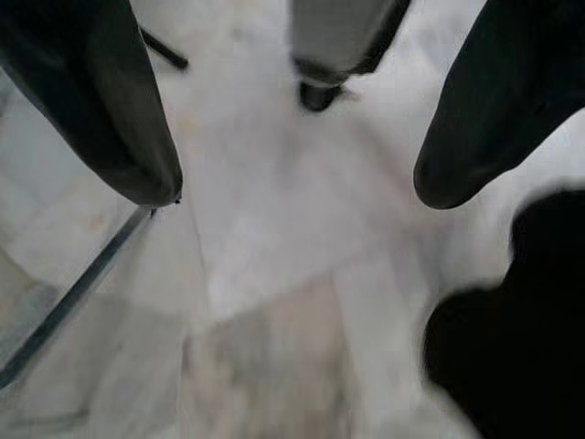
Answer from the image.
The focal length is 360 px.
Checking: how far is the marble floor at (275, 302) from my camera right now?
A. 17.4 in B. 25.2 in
B. 25.2 in
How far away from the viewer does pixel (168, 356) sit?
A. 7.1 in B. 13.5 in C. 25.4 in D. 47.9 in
C. 25.4 in
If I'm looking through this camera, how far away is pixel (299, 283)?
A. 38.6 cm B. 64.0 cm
B. 64.0 cm
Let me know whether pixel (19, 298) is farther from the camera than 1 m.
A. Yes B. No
B. No
